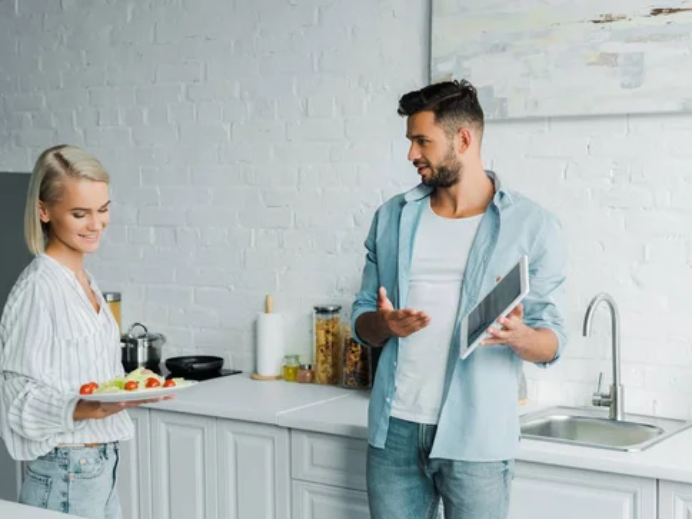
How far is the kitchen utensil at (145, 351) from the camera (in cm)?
432.8
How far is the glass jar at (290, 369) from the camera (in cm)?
406.6
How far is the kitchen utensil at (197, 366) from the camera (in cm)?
416.8
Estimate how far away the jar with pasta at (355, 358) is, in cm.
382.4
